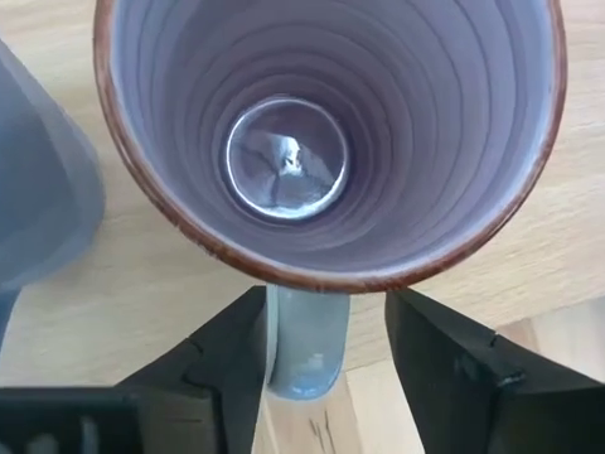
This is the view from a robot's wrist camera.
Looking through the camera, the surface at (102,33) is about 6 cm away.
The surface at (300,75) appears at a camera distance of 14 cm.
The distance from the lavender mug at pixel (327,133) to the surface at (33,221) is 10 cm.
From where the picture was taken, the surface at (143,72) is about 7 cm away.
